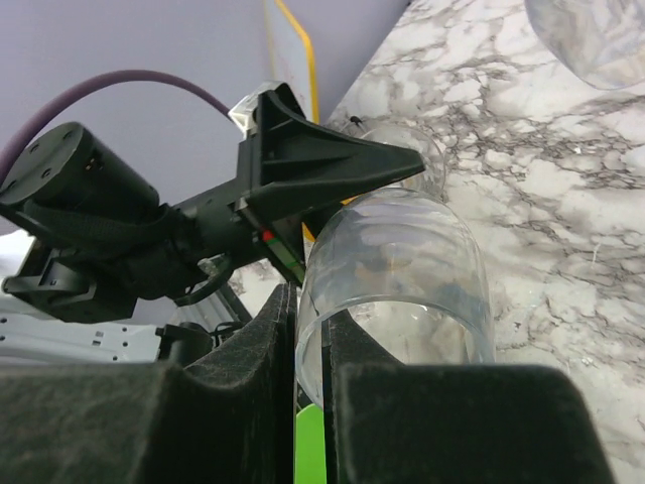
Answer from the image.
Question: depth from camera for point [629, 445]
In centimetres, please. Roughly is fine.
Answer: 28 centimetres

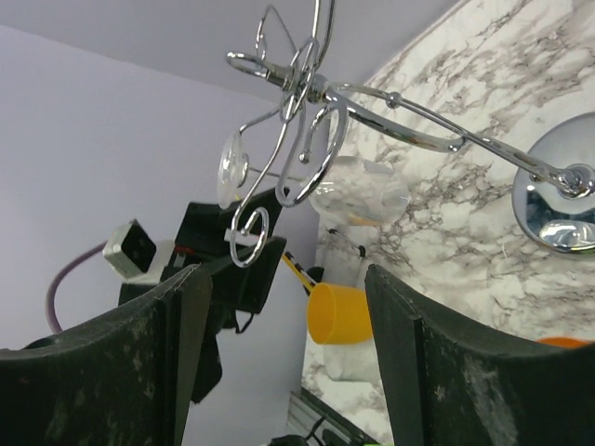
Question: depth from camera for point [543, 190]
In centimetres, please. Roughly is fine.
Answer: 38 centimetres

